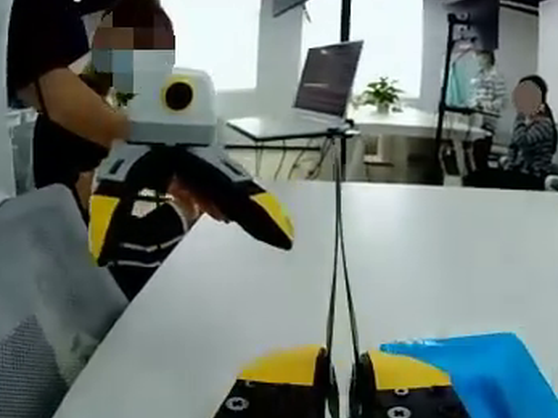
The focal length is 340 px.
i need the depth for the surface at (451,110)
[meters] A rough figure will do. It's 1.7 m away.
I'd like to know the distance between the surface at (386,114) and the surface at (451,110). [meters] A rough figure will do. The distance is about 1.1 m.
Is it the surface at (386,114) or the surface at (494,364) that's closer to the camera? The surface at (494,364) sits closer.
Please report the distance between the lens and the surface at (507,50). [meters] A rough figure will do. Its depth is about 3.4 m.
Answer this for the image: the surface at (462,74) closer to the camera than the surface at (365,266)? No
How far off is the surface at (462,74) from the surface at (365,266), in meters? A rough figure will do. The distance is about 1.7 m.
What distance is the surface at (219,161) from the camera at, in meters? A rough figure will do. 0.3 m.
